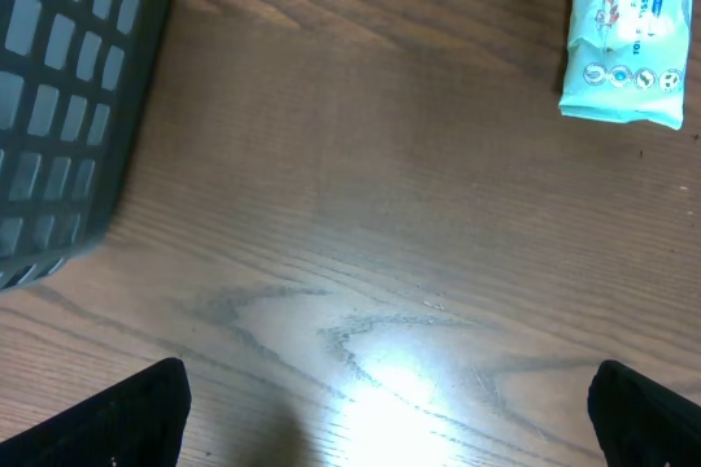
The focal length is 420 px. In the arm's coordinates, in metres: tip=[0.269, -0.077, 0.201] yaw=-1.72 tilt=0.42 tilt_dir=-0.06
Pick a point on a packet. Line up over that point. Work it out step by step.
Packet: pixel (630, 36)
Going straight down, the gripper lands at: (394, 269)
Offset right in the picture ≈ 0.143 m
Offset up in the picture ≈ 0.151 m
Picture right, in the arm's axes = (cos(yaw), sin(yaw)) = (cos(-1.72), sin(-1.72)) = (-0.149, -0.989)
Picture up, in the arm's axes = (-sin(yaw), cos(yaw)) = (0.989, -0.149)
Move = offset right · picture right + offset up · picture up = 0.143 · (-0.149, -0.989) + 0.151 · (0.989, -0.149) = (0.128, -0.164) m
New position = tip + move = (0.269, -0.077) + (0.128, -0.164) = (0.397, -0.241) m
Length of the move = √(0.128² + (-0.164)²) = 0.208 m
Lined up to begin with (within 0.02 m)? 0.208 ≥ 0.02, so no
